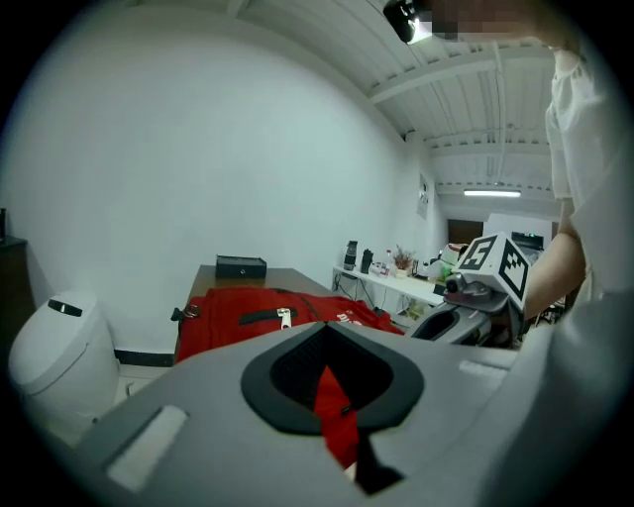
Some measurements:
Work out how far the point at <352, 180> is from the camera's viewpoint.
1.23 metres
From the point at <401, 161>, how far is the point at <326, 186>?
1.48 metres
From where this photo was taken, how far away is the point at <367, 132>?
1.25 metres
